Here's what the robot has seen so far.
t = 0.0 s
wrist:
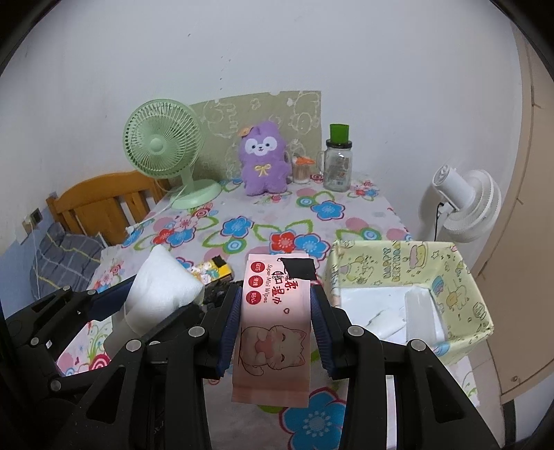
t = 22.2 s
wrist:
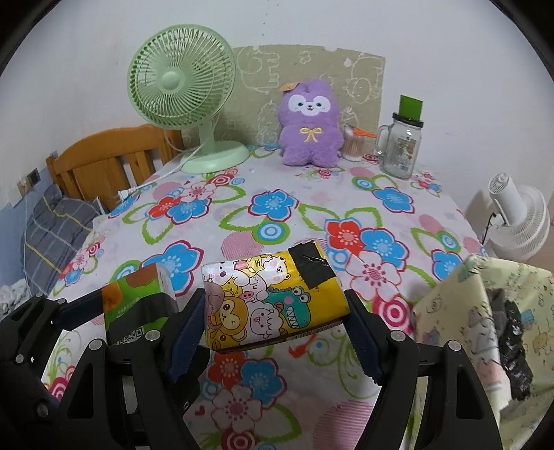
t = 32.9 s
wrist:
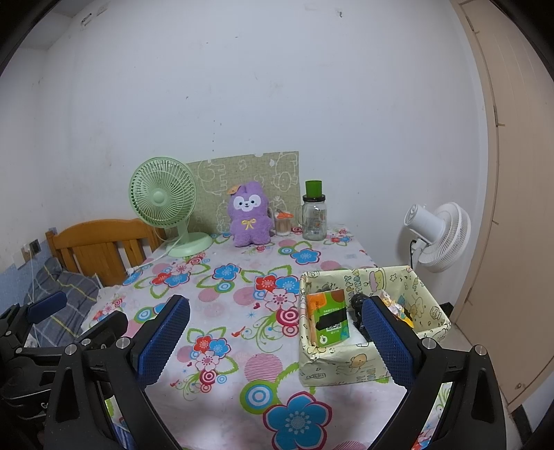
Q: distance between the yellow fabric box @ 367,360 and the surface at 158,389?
Around 30.3 cm, point to point.

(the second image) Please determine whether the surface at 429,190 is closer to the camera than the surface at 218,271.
No

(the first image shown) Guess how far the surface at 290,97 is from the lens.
55.0 cm, roughly.

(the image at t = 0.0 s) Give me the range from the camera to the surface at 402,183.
69.5 cm from the camera.

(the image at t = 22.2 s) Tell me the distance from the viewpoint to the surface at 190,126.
Maybe 35.7 cm.

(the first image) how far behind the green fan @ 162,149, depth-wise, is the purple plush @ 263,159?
by 12.9 cm

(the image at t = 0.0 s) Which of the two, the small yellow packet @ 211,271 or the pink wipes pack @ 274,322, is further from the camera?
The small yellow packet is further away.

